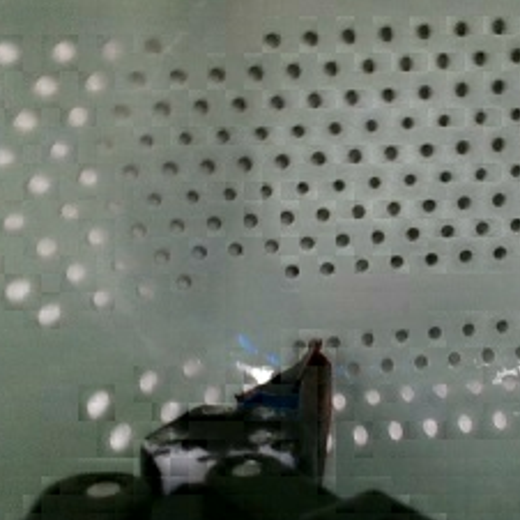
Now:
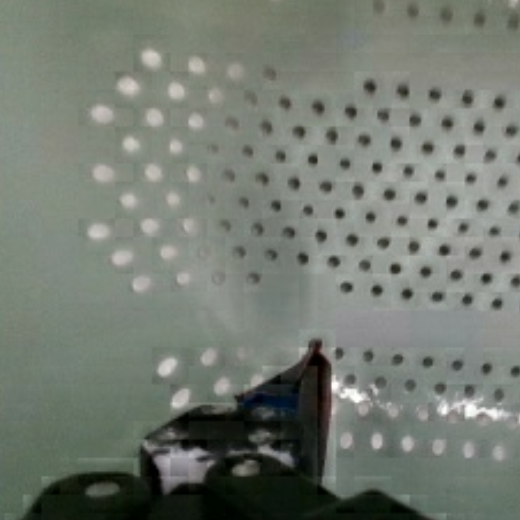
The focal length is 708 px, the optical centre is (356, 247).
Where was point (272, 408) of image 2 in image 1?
on the gripper
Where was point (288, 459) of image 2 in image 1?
on the gripper
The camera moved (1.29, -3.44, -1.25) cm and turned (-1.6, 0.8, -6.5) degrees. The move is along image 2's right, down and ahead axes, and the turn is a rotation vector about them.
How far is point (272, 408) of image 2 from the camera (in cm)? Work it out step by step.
Same point in image 1: it moves with the camera, so can't triangulate
Depth ≈ 12.7 cm
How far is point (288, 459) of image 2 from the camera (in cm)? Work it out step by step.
Same point in image 1: it moves with the camera, so can't triangulate
Depth ≈ 11.0 cm
